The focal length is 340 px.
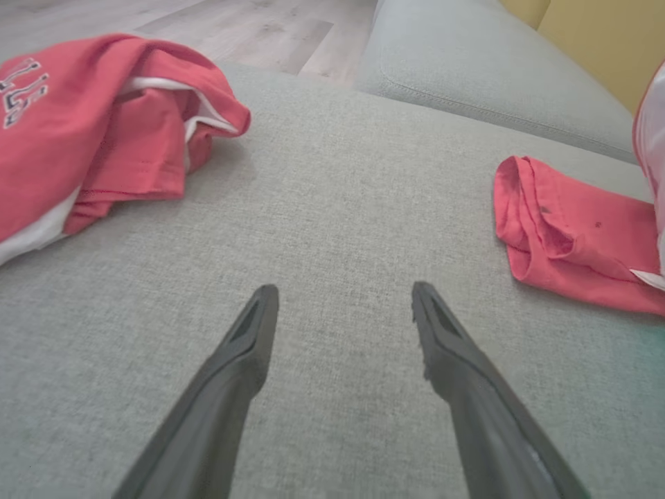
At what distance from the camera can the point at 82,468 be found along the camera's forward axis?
0.113 m

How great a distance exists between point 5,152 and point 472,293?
0.235 metres

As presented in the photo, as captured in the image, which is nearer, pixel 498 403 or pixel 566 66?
pixel 498 403

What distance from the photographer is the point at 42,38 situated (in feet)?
4.054

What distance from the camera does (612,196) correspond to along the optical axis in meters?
0.231

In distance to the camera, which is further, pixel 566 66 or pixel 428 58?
pixel 566 66

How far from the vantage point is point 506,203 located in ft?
0.755

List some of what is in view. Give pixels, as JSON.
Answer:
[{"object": "garment", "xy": [580, 229]}]

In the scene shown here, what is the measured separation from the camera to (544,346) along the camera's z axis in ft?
0.551

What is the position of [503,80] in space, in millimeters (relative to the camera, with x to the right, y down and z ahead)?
(289, -286, 568)

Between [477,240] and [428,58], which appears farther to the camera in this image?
[428,58]

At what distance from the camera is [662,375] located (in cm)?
16.5

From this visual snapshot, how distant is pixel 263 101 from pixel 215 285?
0.708 feet

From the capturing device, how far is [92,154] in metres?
0.169

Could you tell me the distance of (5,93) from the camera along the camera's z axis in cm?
16.5

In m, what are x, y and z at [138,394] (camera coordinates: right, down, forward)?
(-0.076, 0.057, 0.131)

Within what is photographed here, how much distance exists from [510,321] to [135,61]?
24.2cm

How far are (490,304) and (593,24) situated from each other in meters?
1.198
